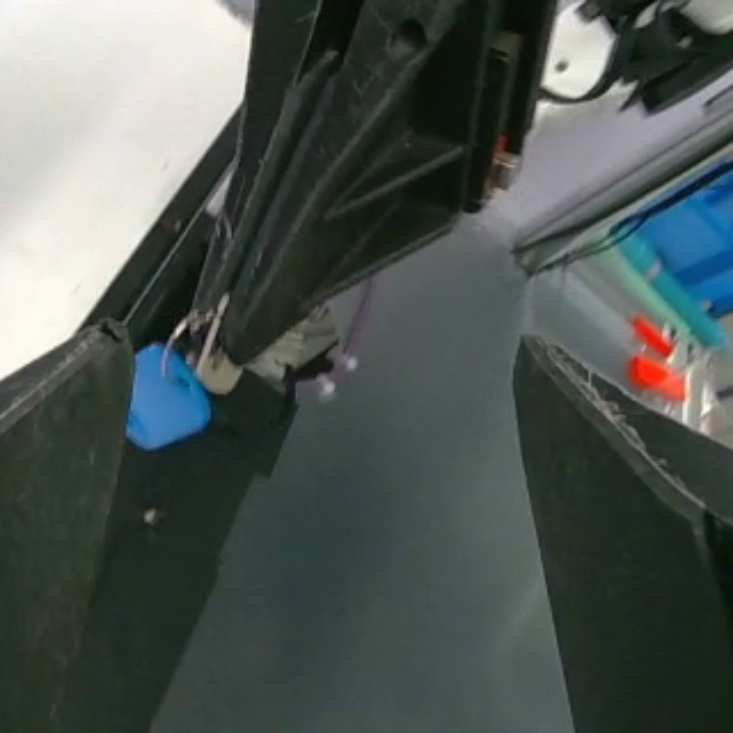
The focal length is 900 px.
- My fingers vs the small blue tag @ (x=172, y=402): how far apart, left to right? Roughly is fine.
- Left 3 centimeters.
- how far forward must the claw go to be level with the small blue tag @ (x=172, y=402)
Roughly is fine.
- 2 centimeters.
